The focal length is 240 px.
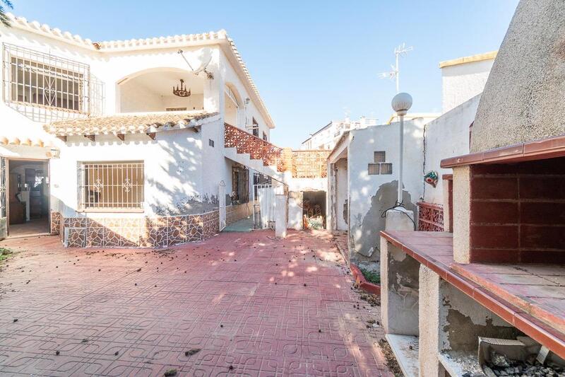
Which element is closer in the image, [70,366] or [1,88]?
[70,366]

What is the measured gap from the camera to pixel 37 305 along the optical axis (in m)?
4.43

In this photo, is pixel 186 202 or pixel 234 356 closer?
pixel 234 356

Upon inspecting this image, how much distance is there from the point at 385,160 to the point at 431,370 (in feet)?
16.5

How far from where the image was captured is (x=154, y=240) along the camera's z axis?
8602 mm

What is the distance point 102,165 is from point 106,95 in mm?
3538

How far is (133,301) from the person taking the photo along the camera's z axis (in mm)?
4586

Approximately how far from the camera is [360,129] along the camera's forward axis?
643 cm

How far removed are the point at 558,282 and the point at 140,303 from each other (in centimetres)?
551

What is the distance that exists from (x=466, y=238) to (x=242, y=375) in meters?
2.73

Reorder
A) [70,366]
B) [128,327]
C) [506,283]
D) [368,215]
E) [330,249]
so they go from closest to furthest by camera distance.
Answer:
[506,283] < [70,366] < [128,327] < [368,215] < [330,249]

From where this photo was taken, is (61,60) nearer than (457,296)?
No

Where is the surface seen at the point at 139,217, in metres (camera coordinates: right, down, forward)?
(-5.08, 1.03, 8.67)

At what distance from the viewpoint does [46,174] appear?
1139 centimetres

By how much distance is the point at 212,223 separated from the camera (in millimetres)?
10102

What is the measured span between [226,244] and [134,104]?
8.92m

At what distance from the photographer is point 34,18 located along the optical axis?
928 centimetres

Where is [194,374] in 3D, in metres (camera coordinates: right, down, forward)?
(-1.01, 2.14, 2.81)

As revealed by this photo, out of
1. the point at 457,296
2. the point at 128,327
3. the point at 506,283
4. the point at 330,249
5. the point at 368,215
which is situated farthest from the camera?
the point at 330,249

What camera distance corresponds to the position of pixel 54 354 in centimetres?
318

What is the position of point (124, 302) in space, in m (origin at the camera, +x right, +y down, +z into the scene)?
(-2.95, 2.13, 4.56)

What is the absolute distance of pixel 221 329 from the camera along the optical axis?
12.0 ft

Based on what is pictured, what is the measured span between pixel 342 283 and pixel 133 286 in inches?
180
